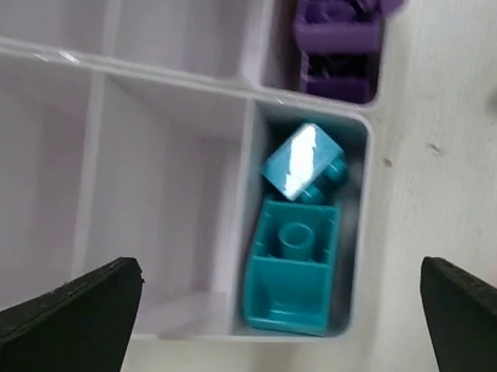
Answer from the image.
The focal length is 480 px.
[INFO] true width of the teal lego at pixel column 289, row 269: 3.3 centimetres
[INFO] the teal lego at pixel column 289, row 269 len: 5.2 centimetres
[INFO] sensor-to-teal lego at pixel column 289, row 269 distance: 18.3 centimetres
